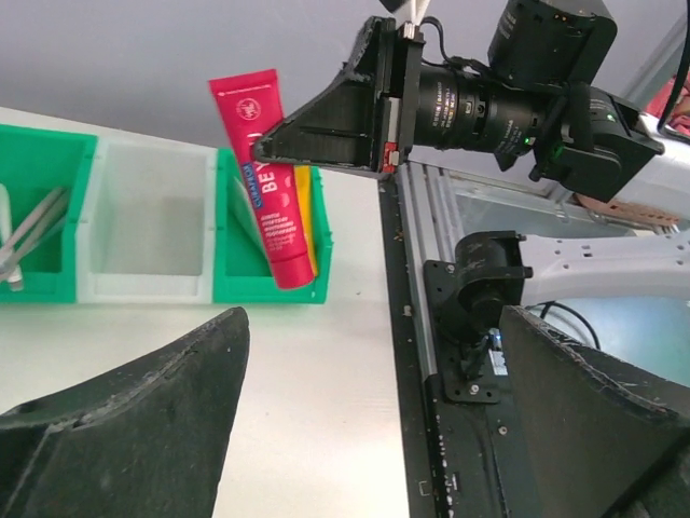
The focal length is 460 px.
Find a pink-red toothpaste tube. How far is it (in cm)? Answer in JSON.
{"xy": [283, 231], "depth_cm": 32.2}
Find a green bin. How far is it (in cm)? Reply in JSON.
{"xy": [237, 289], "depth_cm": 48.3}
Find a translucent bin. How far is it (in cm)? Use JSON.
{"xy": [147, 285], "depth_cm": 45.0}
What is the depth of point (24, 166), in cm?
49.0
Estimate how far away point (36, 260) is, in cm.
45.7
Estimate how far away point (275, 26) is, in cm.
59.2
